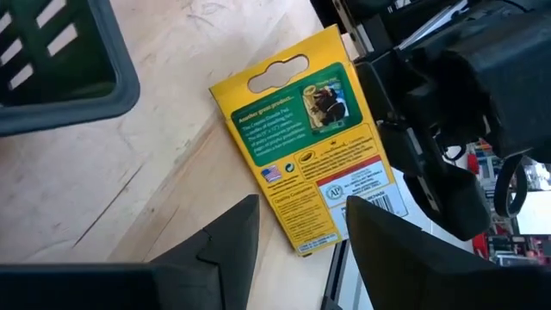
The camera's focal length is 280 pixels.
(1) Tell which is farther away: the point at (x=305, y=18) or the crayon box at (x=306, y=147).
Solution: the point at (x=305, y=18)
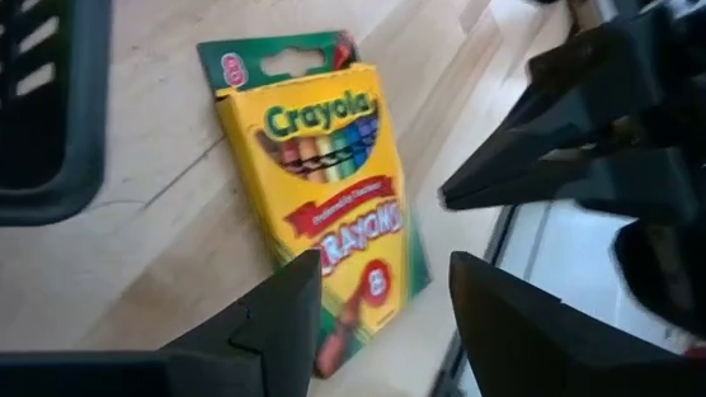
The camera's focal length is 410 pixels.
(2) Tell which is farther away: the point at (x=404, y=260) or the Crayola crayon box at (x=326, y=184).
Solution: the point at (x=404, y=260)
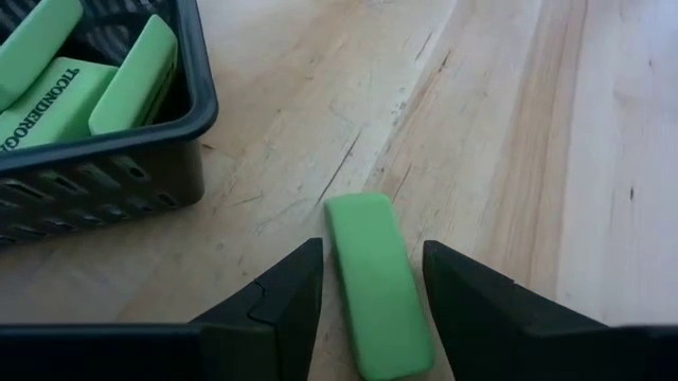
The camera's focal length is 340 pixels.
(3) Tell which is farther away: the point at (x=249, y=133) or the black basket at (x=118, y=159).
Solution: the point at (x=249, y=133)
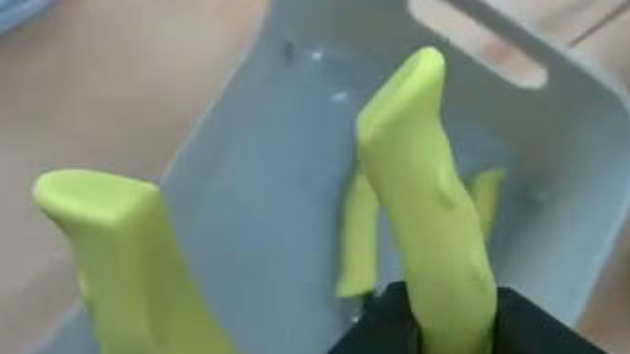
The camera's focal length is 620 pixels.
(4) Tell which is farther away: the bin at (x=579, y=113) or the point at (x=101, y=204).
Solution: the bin at (x=579, y=113)
